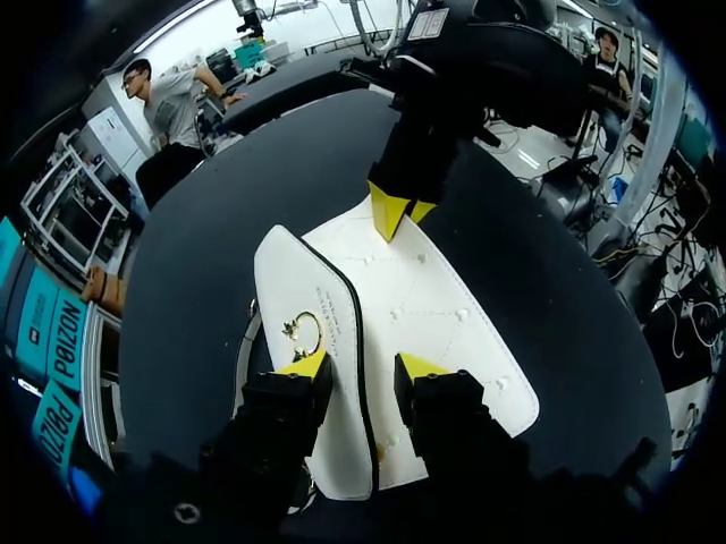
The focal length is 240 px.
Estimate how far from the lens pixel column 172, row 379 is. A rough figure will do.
20 cm, roughly.
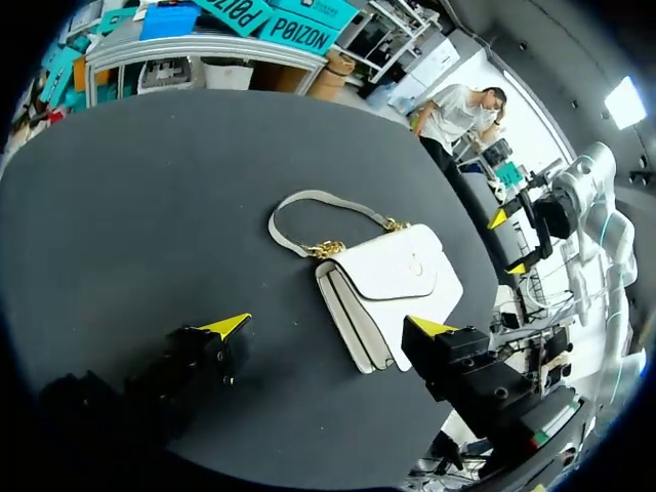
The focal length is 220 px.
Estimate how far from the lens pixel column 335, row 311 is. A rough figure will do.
21 cm, roughly.
